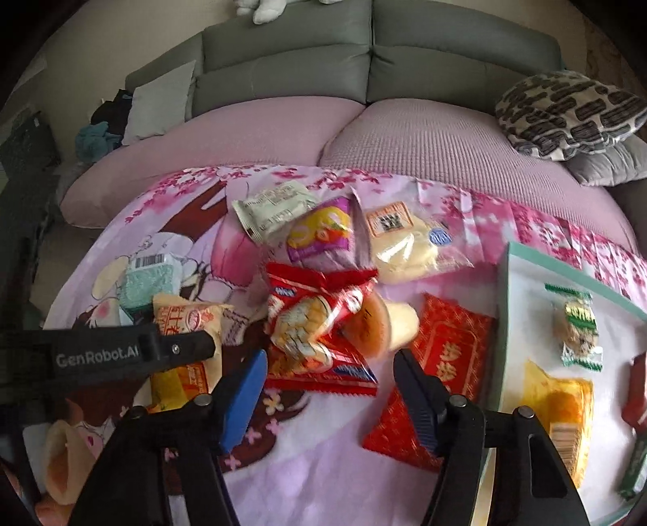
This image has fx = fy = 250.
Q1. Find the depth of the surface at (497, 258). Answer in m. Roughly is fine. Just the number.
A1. 0.19

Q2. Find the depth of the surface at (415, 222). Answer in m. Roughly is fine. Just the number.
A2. 0.16

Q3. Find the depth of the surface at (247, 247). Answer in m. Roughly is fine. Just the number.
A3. 0.21

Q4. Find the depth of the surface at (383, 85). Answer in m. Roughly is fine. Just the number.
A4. 0.60

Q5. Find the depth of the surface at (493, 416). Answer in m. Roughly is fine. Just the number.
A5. 0.06

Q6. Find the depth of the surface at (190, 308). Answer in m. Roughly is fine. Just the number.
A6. 0.14

